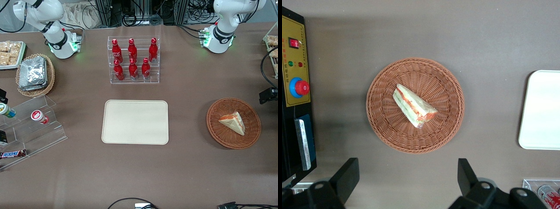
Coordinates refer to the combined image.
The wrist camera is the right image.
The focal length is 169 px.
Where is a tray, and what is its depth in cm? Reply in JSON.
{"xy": [542, 108], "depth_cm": 55.3}
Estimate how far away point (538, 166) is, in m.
0.60
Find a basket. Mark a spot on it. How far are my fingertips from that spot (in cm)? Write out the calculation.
Where the fingertips would meet: at (409, 161), depth ≈ 16.3 cm
Basket: at (382, 127), depth ≈ 54.2 cm
Ahead = object depth - fingertip depth = 54.2 - 16.3 = 37.9 cm
Right of the fingertips ≈ -11.7 cm
Down from the fingertips ≈ 1.2 cm
Distance = √(ahead² + right² + down²) = √(37.9² + (-11.7)² + 1.2²) = 39.7 cm
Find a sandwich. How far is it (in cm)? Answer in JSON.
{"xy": [413, 106], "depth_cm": 45.4}
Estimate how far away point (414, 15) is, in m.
0.50
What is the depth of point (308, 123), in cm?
52.1
